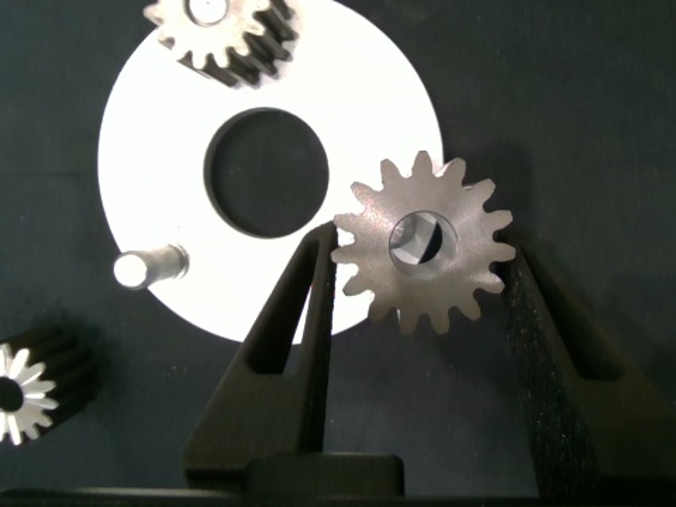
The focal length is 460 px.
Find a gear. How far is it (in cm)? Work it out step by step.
Pixel: (426, 268)
Edges: (423, 152), (423, 313)
Apparent span = 313 − 152 = 161 px
Physical span ≈ 3.7 cm
Distance = focal length × physical span ÷ apparent span = 460 × 3.7 ÷ 161 = 10.6 cm
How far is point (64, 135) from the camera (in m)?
0.19
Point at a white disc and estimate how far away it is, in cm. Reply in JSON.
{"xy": [351, 89], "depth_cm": 17.1}
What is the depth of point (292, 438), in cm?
6.7
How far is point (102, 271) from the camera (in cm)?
19.5
